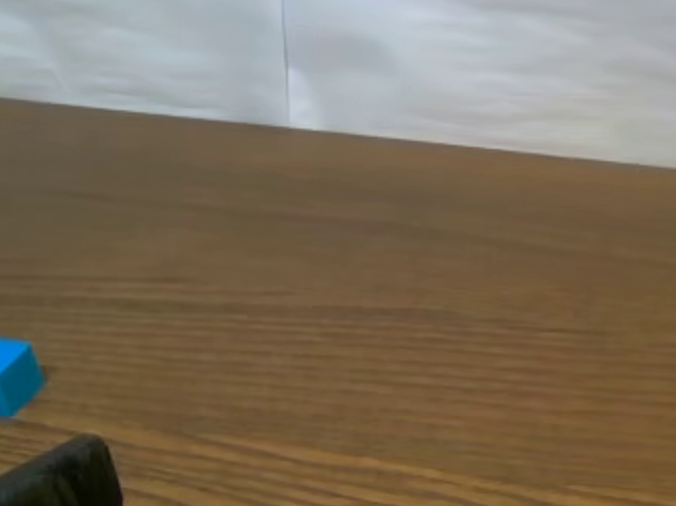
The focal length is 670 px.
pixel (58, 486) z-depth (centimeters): 9
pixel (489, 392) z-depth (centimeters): 35
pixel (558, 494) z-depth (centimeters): 29
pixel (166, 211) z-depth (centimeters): 53
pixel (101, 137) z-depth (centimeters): 65
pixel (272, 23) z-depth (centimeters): 62
